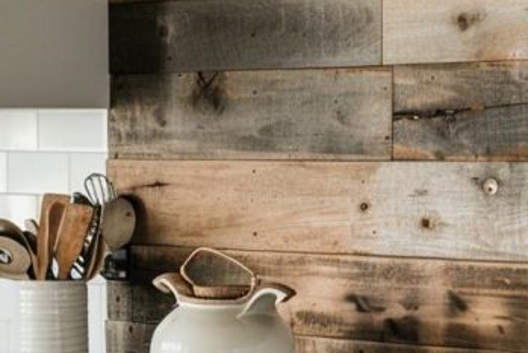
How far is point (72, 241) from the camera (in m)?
3.15
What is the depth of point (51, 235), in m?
3.16
